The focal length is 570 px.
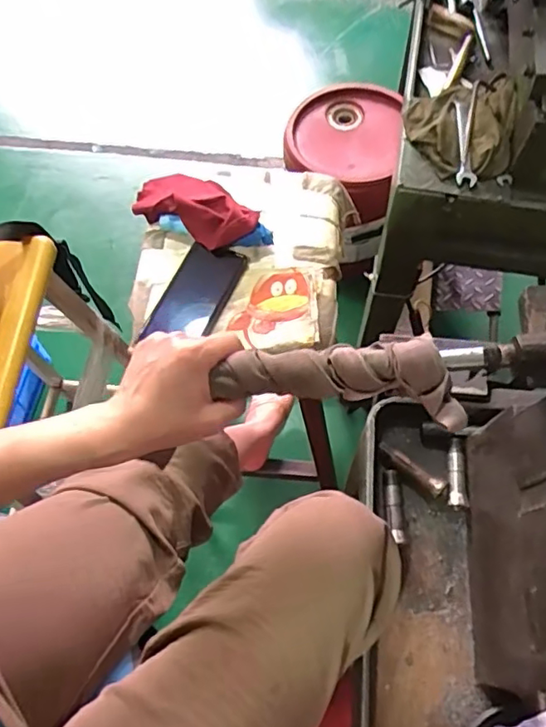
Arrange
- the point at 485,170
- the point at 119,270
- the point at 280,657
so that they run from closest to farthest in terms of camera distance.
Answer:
the point at 280,657 → the point at 485,170 → the point at 119,270

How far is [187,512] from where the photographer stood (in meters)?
0.63

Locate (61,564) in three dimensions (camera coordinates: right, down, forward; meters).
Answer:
(-0.186, 0.177, 0.502)

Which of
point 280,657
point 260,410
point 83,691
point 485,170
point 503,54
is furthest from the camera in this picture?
point 260,410

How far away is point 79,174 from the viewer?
1.73 meters

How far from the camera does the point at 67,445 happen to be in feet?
1.20

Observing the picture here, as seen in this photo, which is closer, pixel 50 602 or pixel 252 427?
pixel 50 602

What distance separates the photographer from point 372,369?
1.327ft

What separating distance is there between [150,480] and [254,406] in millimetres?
560

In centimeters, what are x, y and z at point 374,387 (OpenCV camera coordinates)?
(7.3, 1.8, 41.2)

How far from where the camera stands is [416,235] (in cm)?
80.5

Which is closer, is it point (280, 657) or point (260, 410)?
point (280, 657)

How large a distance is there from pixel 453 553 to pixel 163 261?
0.49 metres

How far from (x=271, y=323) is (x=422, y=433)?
21.9cm

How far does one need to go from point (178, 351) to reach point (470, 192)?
0.49 metres

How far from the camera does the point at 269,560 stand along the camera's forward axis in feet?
1.45

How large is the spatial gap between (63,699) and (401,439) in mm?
397

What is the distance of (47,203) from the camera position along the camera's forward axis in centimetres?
168.9

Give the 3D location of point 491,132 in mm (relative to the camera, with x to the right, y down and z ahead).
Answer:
(279, -296, 729)

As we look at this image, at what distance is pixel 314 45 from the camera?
1.98m

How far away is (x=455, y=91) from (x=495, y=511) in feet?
1.83

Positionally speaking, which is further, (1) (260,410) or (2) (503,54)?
(1) (260,410)

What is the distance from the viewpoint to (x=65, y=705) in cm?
44.1
